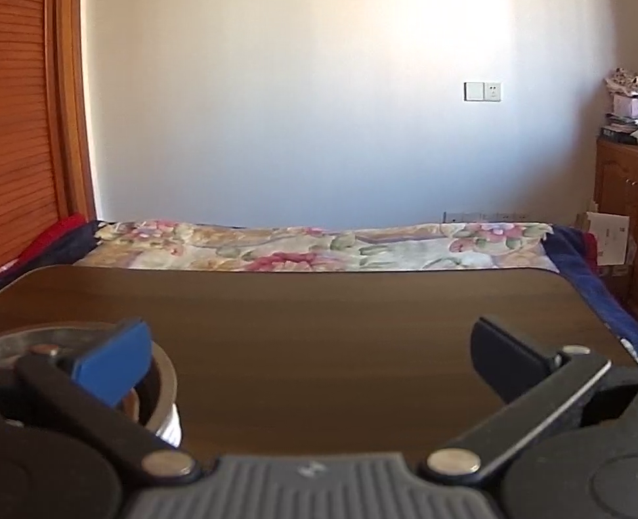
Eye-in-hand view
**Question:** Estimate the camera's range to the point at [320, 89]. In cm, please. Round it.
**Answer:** That's 200 centimeters.

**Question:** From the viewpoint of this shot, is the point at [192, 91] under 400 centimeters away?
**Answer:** yes

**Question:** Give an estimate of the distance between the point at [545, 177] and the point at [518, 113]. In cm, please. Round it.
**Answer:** Approximately 32 centimeters.

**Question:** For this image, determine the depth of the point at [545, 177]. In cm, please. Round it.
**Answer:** Roughly 201 centimeters.

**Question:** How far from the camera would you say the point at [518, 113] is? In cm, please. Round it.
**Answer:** The camera is 193 centimeters from the point at [518, 113].

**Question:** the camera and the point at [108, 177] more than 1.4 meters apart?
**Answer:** yes

